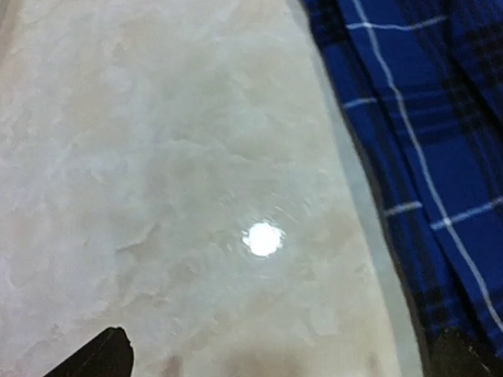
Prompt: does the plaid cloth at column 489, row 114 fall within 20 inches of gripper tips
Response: yes

